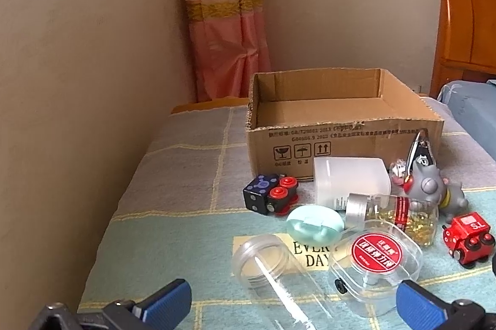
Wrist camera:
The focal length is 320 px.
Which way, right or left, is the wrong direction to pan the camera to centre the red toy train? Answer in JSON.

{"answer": "left"}

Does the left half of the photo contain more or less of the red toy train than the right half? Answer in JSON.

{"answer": "less"}

